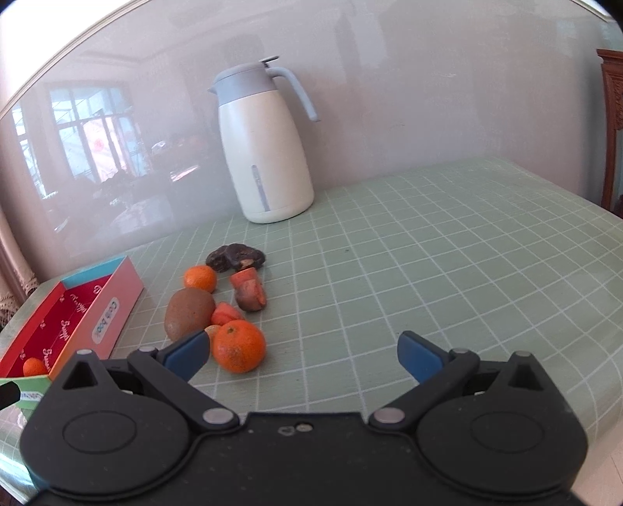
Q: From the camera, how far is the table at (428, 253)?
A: 29.2cm
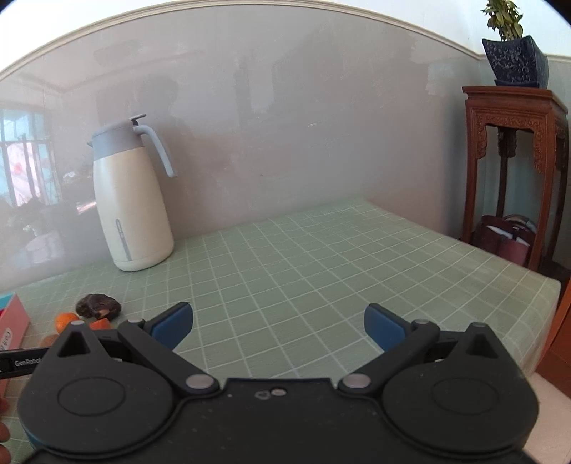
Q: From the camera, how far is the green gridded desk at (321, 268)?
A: 36.3cm
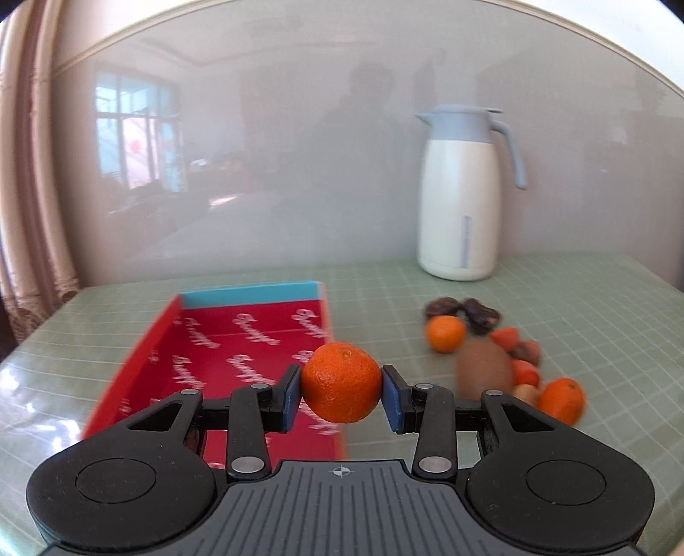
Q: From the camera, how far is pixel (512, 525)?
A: 3.9cm
